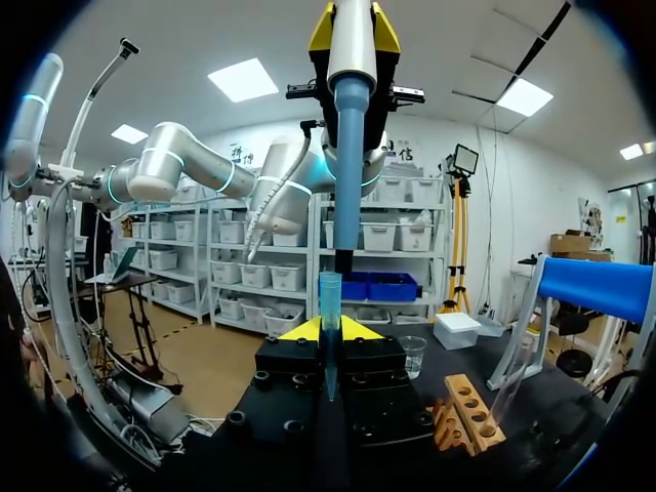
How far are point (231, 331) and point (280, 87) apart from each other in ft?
8.874

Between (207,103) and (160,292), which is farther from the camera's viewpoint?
(160,292)

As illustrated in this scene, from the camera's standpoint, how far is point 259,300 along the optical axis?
2226 mm

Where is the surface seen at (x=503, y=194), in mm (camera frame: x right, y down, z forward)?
(2211, -590, 2102)

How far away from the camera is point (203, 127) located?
2510 mm

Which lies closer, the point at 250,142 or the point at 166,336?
the point at 166,336

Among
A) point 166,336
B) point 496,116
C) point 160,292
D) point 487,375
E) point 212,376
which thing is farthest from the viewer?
point 160,292

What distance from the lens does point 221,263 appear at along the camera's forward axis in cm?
201.0

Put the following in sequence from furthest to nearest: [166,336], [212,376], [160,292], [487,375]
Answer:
[160,292]
[166,336]
[212,376]
[487,375]

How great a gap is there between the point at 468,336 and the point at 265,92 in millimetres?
2583

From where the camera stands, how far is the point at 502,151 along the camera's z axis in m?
2.099

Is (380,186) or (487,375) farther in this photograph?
(380,186)

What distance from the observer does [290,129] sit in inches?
98.79

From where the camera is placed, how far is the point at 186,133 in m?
0.385

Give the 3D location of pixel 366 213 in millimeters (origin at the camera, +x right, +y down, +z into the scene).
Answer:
(350, -272, 2218)

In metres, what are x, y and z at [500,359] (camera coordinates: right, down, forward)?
(0.422, 0.300, 0.355)

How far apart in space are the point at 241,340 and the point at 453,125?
11.592ft

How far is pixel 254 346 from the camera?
1.769m

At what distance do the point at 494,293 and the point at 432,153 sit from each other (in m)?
1.918

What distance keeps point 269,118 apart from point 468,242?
2987 mm

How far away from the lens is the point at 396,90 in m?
0.168

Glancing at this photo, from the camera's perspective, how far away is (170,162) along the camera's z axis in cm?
35.6

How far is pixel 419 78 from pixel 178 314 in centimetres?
392.2
